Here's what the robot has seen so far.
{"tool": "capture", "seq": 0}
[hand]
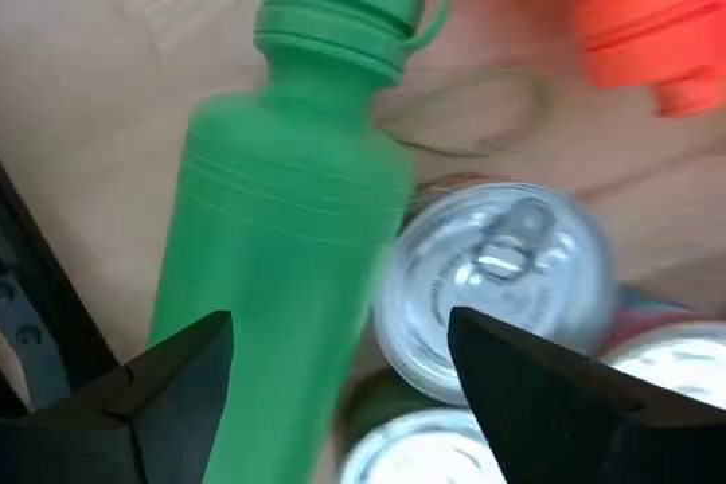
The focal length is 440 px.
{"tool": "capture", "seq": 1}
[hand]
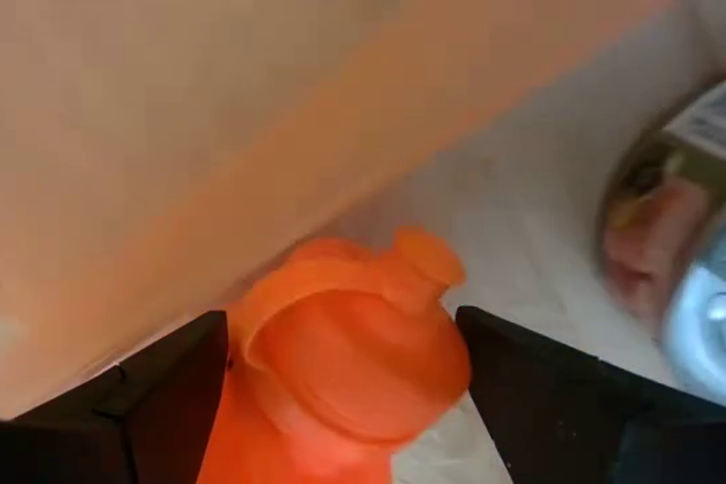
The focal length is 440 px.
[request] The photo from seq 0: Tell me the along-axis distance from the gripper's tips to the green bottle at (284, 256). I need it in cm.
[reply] 1.7cm
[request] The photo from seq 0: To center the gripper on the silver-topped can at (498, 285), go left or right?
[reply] Right
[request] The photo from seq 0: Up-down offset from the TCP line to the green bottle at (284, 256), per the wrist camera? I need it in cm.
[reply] Up 1.1cm
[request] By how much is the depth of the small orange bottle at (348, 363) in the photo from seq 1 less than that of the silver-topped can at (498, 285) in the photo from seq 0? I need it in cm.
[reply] 6.5cm
